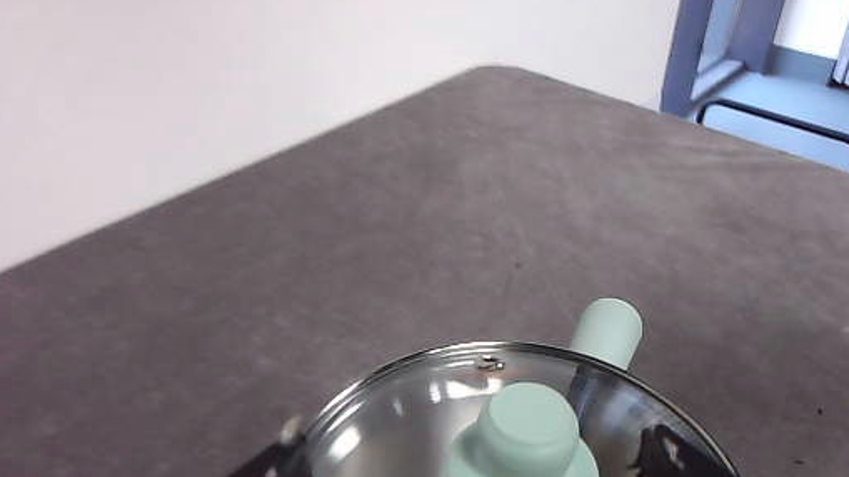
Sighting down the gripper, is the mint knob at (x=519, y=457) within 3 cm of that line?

no

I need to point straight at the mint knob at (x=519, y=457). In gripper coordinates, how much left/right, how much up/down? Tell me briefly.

Move 1.2 cm right and 5.9 cm down.

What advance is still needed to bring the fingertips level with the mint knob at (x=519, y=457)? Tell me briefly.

The mint knob at (x=519, y=457): 7.6 cm.

